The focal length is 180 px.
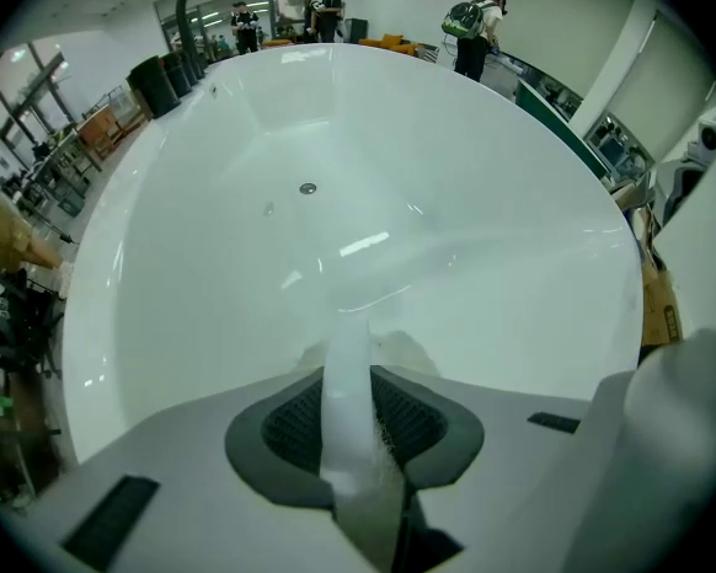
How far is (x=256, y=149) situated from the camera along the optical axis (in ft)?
2.187

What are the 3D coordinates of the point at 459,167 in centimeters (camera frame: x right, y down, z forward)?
(31.6, -35.9, 47.4)

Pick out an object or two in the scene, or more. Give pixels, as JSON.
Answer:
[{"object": "cloth", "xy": [350, 395]}, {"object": "people", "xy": [330, 4]}]

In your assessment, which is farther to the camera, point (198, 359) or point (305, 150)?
point (305, 150)

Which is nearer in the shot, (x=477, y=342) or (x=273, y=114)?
(x=477, y=342)

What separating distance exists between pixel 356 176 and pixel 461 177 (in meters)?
0.393

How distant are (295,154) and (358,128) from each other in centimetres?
35.7

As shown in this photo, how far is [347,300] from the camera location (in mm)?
487

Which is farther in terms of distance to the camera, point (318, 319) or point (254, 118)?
point (254, 118)

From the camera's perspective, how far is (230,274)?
0.465 metres

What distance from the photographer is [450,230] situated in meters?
0.575

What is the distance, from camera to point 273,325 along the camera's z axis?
0.434 m

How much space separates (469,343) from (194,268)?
81.6cm

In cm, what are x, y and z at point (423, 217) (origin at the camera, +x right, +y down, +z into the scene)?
(23.3, -24.2, 61.3)

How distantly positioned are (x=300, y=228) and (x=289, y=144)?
21.18 inches

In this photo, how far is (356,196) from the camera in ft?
2.074

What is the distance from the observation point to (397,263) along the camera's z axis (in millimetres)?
548

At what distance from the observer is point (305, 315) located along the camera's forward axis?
17.79 inches
